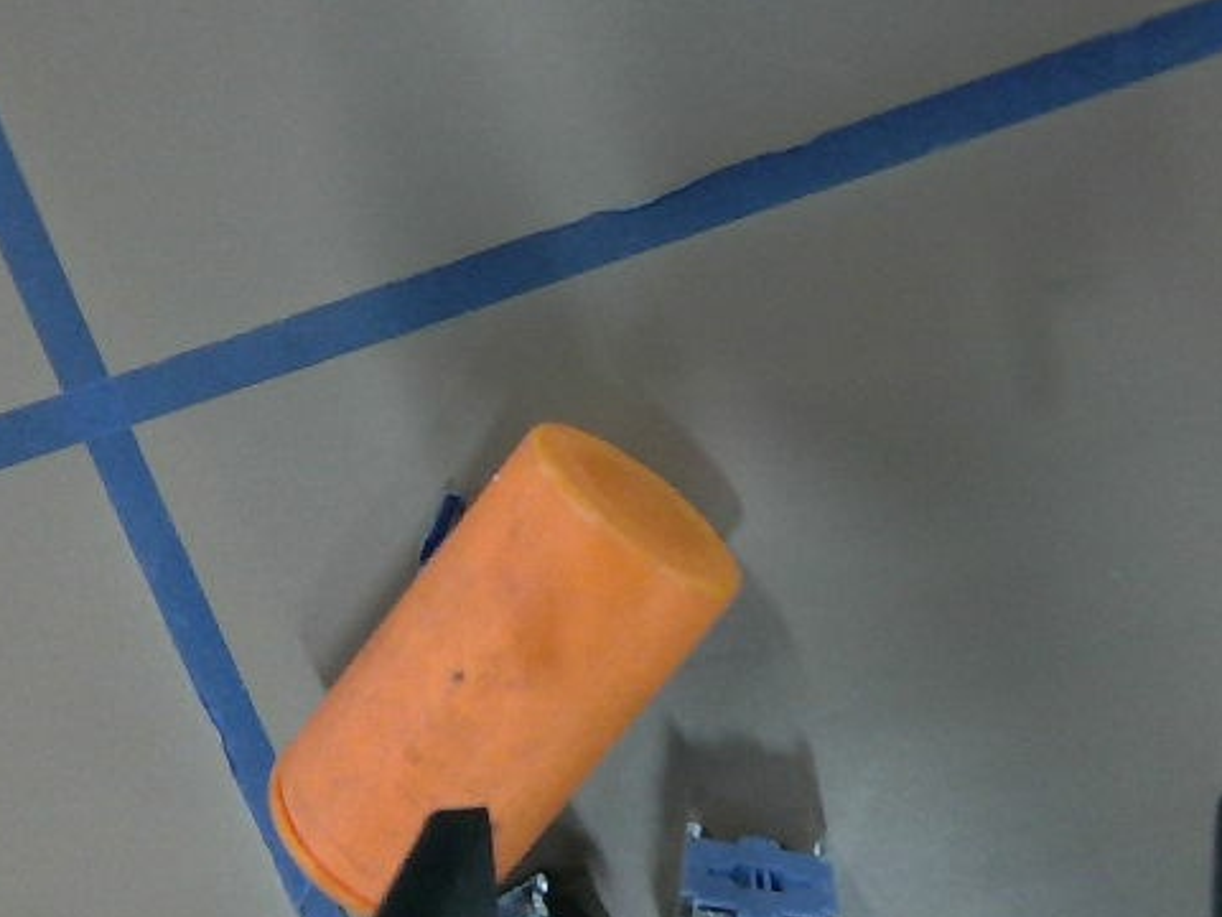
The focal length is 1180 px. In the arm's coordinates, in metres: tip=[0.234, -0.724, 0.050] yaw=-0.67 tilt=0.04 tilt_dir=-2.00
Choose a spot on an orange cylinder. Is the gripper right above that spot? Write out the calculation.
Orange cylinder: at (579, 579)
Where the gripper would land: (818, 664)
Error right in the picture ~ -0.038 m
Error up in the picture ~ 0.029 m
Picture right, in the arm's axes = (cos(yaw), sin(yaw)) = (cos(-0.67), sin(-0.67)) = (0.784, -0.621)
Picture up, in the arm's axes = (-sin(yaw), cos(yaw)) = (0.621, 0.784)
Move = error right * picture right + error up * picture up = -0.038 * (0.784, -0.621) + 0.029 * (0.621, 0.784) = (-0.012, 0.046) m
Target = tip + move = (0.234, -0.724) + (-0.012, 0.046) = (0.222, -0.678) m
Distance to move = sqrt((-0.012)**2 + 0.046**2) = 0.048 m
Lined up (within 0.02 m)? 0.048 >= 0.02, so no
